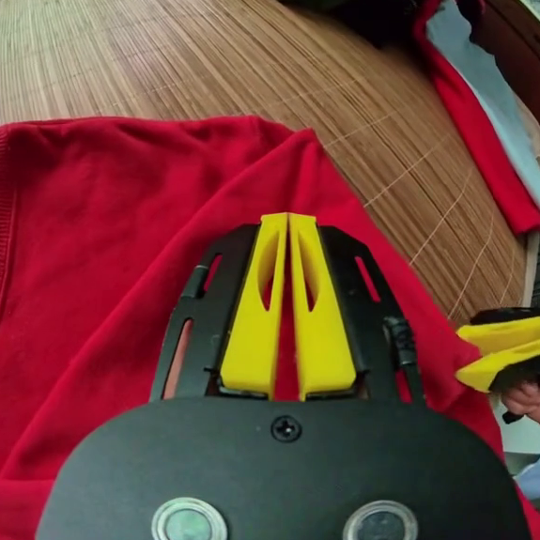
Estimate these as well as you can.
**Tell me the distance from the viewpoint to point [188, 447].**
About 0.049 m

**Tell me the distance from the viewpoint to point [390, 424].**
About 0.051 m

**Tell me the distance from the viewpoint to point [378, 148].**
About 0.262 m

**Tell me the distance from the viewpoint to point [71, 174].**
About 0.134 m

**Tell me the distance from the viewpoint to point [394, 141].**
About 0.278 m

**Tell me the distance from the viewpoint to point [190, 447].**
About 0.049 m

